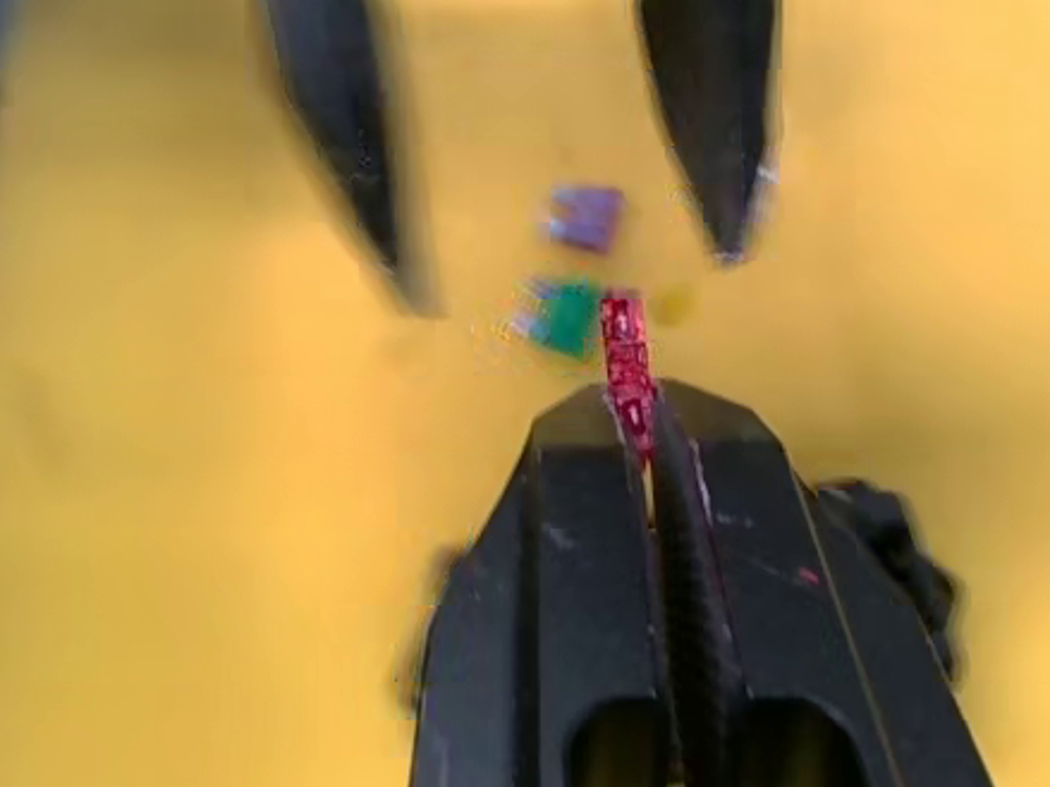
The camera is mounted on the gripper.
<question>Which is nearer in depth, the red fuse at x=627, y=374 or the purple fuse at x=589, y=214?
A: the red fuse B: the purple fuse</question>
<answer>A</answer>
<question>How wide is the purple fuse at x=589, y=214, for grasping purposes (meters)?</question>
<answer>0.018 m</answer>
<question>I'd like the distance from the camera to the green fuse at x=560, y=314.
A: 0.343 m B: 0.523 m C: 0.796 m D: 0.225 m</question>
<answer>D</answer>
